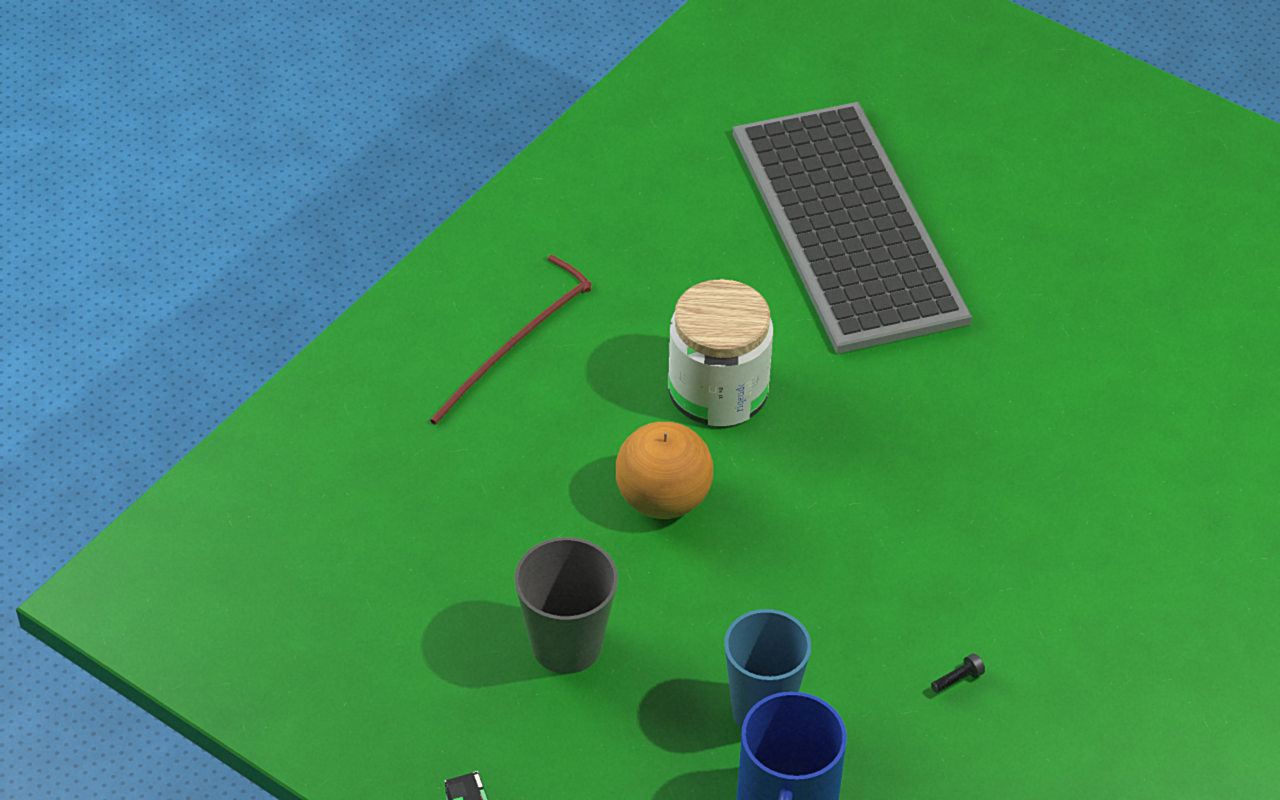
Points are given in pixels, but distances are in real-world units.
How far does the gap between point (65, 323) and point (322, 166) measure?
0.404m

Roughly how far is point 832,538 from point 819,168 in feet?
1.436

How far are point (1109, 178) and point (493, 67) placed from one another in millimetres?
1214

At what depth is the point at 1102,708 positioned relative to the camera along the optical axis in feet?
7.068

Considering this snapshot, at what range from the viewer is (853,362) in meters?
2.400

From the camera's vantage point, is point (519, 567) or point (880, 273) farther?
point (880, 273)

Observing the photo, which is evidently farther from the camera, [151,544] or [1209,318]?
[1209,318]

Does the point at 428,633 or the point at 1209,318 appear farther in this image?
the point at 1209,318

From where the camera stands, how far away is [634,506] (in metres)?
2.251

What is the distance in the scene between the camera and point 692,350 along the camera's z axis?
7.500ft

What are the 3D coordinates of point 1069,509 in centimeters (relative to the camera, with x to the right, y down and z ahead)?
(37.0, 9.4, 229.1)

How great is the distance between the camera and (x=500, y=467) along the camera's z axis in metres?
2.313

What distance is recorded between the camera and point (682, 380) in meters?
2.317

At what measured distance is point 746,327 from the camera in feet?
7.492

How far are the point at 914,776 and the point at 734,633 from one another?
0.184 meters

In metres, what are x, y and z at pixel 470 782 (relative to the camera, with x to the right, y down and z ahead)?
(-0.129, 0.291, 2.019)

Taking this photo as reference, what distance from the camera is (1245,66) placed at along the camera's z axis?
11.761 feet
